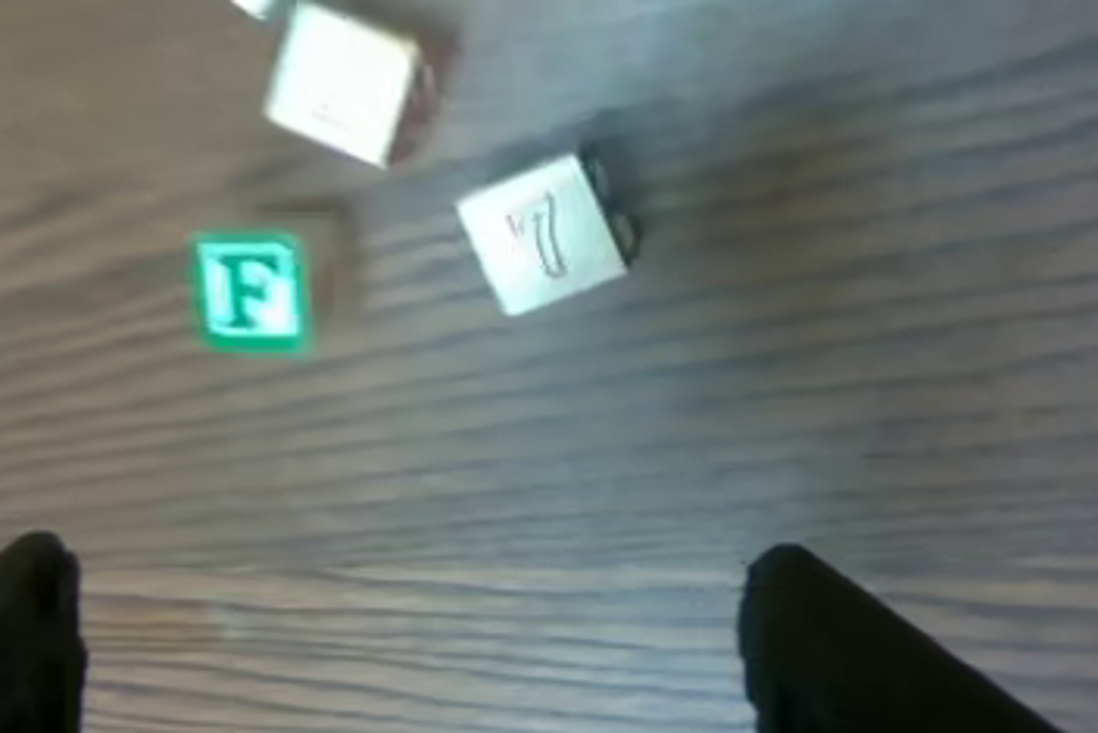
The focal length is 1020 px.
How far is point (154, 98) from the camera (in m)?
0.284
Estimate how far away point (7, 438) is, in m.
0.320
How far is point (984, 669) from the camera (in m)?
0.243
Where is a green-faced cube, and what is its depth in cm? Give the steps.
Location: (247, 263)
Edges: (254, 232), (254, 354)
Apparent size = 354 - 232 = 122 px
Real size ≈ 3.1 cm
Distance = focal length · real size / apparent size = 1020 · 3.1 / 122 = 25.9 cm
